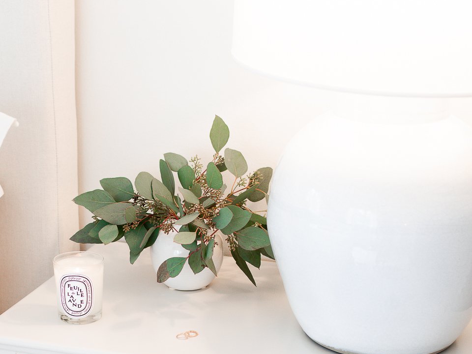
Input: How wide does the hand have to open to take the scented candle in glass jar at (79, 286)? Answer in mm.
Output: Around 64 mm across.
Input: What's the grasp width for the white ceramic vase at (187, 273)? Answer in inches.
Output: Something like 4.1 in.
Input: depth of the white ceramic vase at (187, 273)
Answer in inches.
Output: 73.1 in from the camera.
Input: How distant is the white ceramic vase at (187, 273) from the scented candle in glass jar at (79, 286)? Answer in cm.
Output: Approximately 18.9 cm.
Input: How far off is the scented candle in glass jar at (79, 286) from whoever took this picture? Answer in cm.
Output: About 174.4 cm.
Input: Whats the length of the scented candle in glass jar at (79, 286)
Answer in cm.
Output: It measures roughly 10.0 cm.
